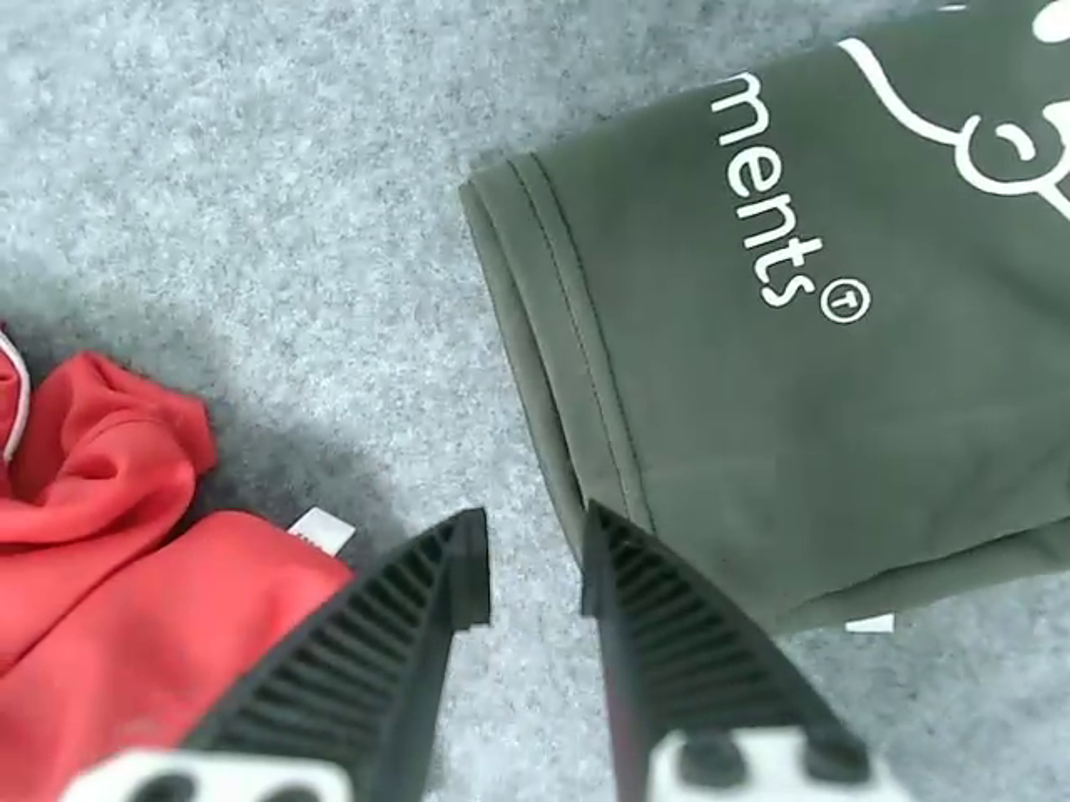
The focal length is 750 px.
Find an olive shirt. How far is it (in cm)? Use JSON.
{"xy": [803, 420], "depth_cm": 22.2}
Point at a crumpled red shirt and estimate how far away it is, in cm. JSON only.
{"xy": [117, 568], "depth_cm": 18.8}
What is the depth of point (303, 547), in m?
0.20
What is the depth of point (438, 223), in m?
0.22
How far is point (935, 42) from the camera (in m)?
0.19
